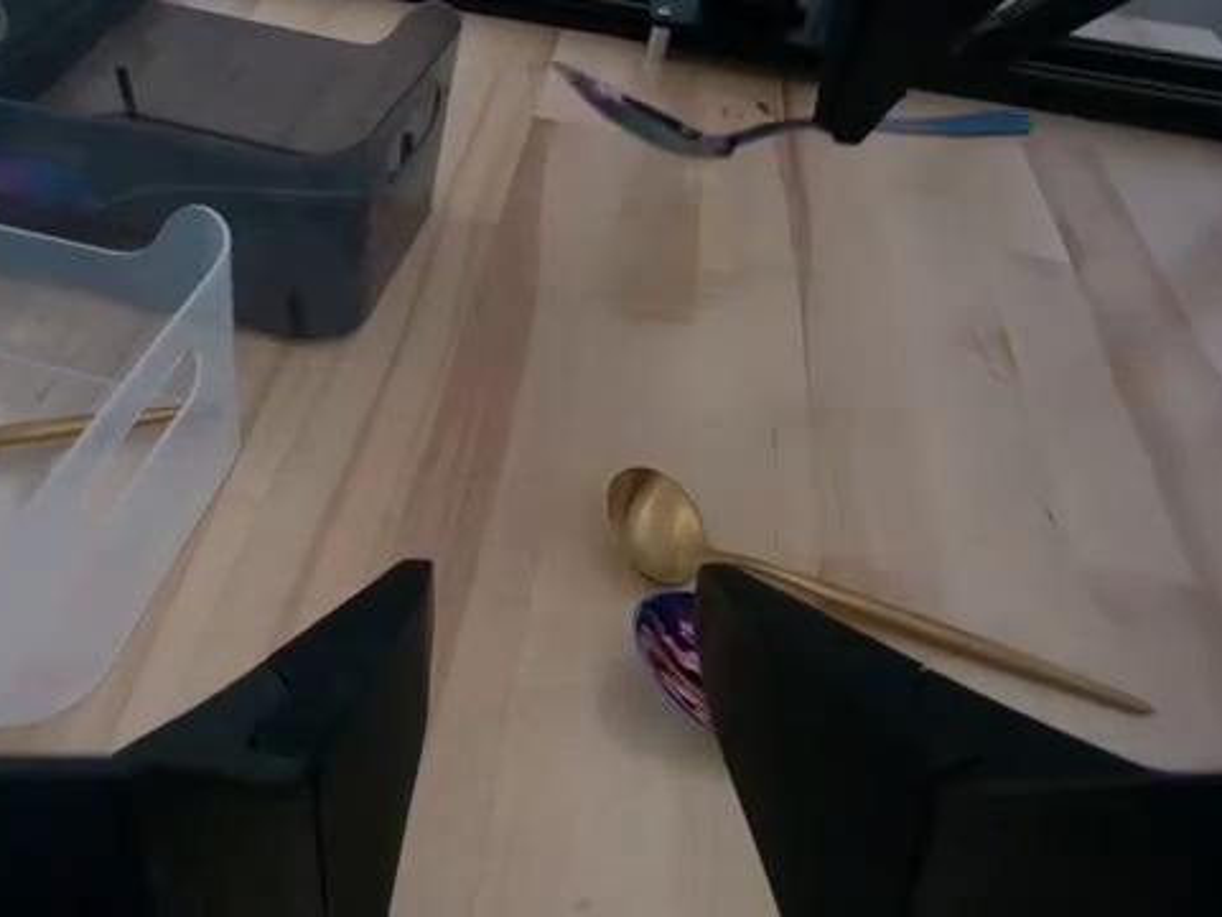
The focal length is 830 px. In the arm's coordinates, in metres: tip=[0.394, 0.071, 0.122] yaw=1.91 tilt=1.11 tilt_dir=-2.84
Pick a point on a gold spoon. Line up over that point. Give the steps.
Gold spoon: pixel (655, 513)
Spot straight below the gripper: (509, 903)
Gap right in the image: about 0.044 m
Gap up in the image: about 0.106 m
Image right, in the arm's axes = (cos(yaw), sin(yaw)) = (cos(1.91), sin(1.91)) = (-0.333, 0.943)
Image up, in the arm's axes = (-sin(yaw), cos(yaw)) = (-0.943, -0.333)
Move = gap right * image right + gap up * image up = 0.044 * (-0.333, 0.943) + 0.106 * (-0.943, -0.333) = (-0.115, 0.006) m
Goal = tip + move = (0.394, 0.071) + (-0.115, 0.006) = (0.279, 0.077) m
Distance to move = sqrt((-0.115)^2 + 0.006^2) = 0.115 m
Already lined up (within 0.02 m)? 0.115 >= 0.02, so no
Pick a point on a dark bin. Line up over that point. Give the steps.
Dark bin: pixel (271, 105)
Spot straight below the gripper: (509, 903)
Gap right in the image: about -0.117 m
Gap up in the image: about 0.332 m
Image right, in the arm's axes = (cos(yaw), sin(yaw)) = (cos(1.91), sin(1.91)) = (-0.333, 0.943)
Image up, in the arm's axes = (-sin(yaw), cos(yaw)) = (-0.943, -0.333)
Move = gap right * image right + gap up * image up = -0.117 * (-0.333, 0.943) + 0.332 * (-0.943, -0.333) = (-0.274, -0.221) m
Goal = tip + move = (0.394, 0.071) + (-0.274, -0.221) = (0.120, -0.150) m
Distance to move = sqrt((-0.274)^2 + (-0.221)^2) = 0.352 m
Already lined up (within 0.02 m)? 0.352 >= 0.02, so no
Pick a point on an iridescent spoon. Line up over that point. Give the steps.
Iridescent spoon: pixel (647, 123)
Spot straight below the gripper: (509, 903)
Gap right in the image: about 0.074 m
Gap up in the image: about 0.388 m
Image right, in the arm's axes = (cos(yaw), sin(yaw)) = (cos(1.91), sin(1.91)) = (-0.333, 0.943)
Image up, in the arm's axes = (-sin(yaw), cos(yaw)) = (-0.943, -0.333)
Move = gap right * image right + gap up * image up = 0.074 * (-0.333, 0.943) + 0.388 * (-0.943, -0.333) = (-0.391, -0.059) m
Goal = tip + move = (0.394, 0.071) + (-0.391, -0.059) = (0.003, 0.012) m
Distance to move = sqrt((-0.391)^2 + (-0.059)^2) = 0.395 m
Already lined up (within 0.02 m)? 0.395 >= 0.02, so no
